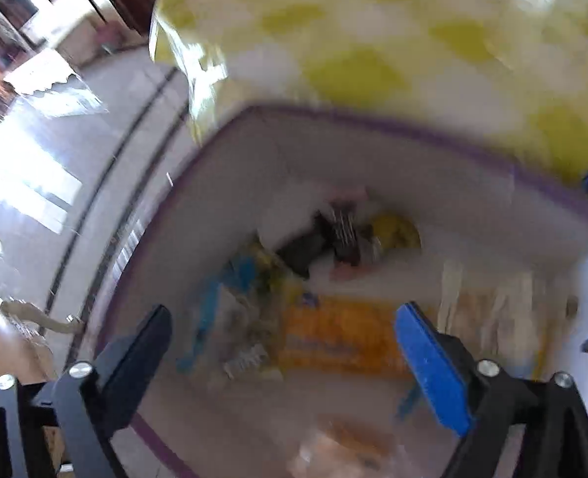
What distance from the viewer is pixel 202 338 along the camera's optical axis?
0.208 meters

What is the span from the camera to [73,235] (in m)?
1.346

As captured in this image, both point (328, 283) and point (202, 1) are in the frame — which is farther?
point (202, 1)

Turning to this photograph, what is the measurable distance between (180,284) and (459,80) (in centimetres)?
26.2

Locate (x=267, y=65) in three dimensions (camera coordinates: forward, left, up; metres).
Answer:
(0.211, 0.020, 0.137)

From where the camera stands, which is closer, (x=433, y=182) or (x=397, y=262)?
(x=433, y=182)

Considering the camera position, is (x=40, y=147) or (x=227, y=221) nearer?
(x=227, y=221)

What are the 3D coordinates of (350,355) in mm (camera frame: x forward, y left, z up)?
(211, -42, -87)

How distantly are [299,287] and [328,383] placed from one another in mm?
86

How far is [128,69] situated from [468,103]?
2521 mm

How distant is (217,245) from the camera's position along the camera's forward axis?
258 millimetres

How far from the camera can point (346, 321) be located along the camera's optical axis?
0.723 feet

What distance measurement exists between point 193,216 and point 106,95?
7.629ft

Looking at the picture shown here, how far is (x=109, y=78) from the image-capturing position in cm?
189.6

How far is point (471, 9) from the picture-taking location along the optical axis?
19.0 cm

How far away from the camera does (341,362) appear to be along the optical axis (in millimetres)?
212

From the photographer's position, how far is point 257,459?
0.605 feet

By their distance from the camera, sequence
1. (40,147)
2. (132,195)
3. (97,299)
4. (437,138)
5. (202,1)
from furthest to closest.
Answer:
(40,147) → (132,195) → (97,299) → (202,1) → (437,138)

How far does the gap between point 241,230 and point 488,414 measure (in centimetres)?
24.8

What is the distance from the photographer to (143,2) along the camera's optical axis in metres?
1.756

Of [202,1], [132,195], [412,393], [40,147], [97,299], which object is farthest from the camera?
[40,147]

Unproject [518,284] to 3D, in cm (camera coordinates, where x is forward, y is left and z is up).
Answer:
(17.6, -16.4, -3.5)

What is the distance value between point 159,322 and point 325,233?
18.6cm
